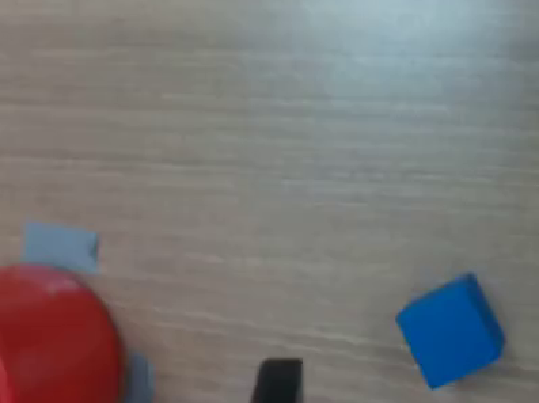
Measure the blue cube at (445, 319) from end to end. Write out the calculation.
Physical size ≈ 2.7 cm
Edges: (431, 291), (472, 371)
Apparent size = √((472 - 431)² + (371 - 291)²) = 90 px
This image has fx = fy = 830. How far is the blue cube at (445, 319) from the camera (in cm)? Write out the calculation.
Distance = focal length · physical size / apparent size = 830 · 2.7 / 90 = 24.9 cm
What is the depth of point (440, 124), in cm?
29.5
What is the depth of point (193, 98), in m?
0.320
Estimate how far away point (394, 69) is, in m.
0.300
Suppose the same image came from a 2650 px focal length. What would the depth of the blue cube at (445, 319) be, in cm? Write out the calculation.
Distance = focal length · physical size / apparent size = 2650 · 2.7 / 90 = 79.5 cm
